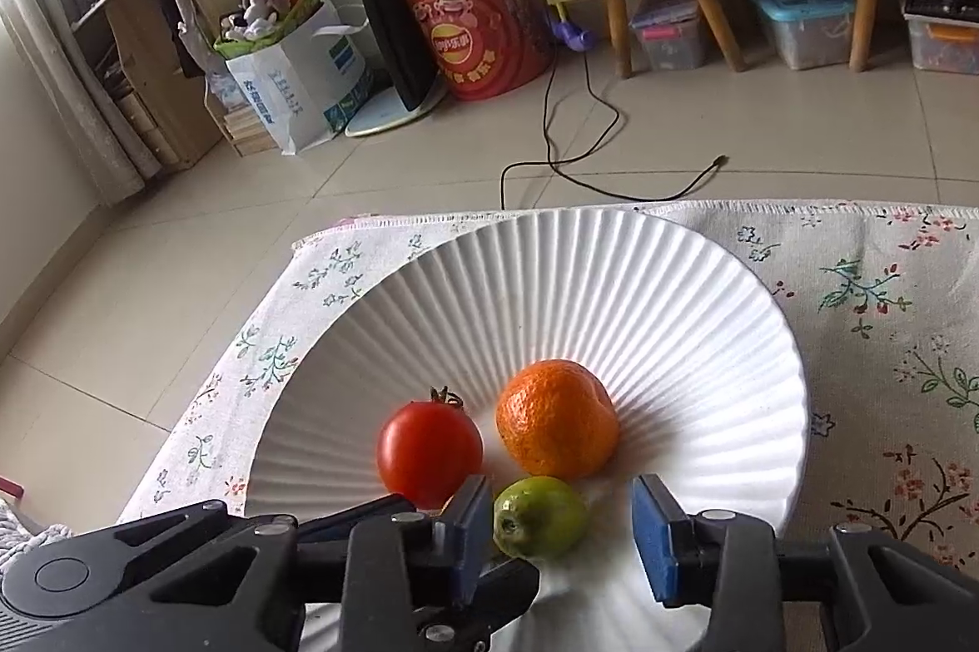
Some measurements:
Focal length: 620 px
estimated width of the tangerine: 38 millimetres
